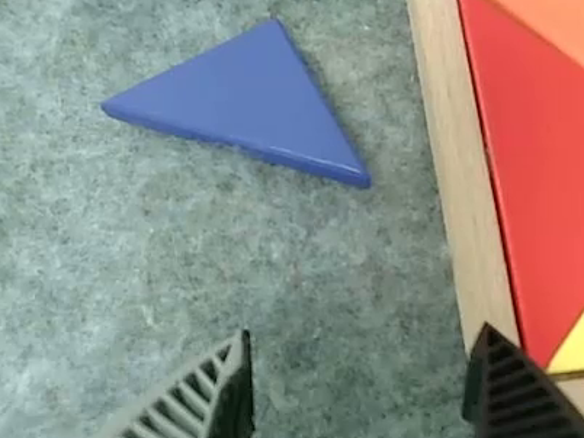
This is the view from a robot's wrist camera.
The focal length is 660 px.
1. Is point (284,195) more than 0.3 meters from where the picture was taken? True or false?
false
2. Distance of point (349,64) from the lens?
around 0.138 meters
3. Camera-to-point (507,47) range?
around 0.137 meters
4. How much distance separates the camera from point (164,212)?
around 0.131 meters
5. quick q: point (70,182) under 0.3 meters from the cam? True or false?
true
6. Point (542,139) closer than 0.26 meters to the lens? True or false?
true
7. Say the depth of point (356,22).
around 0.141 meters
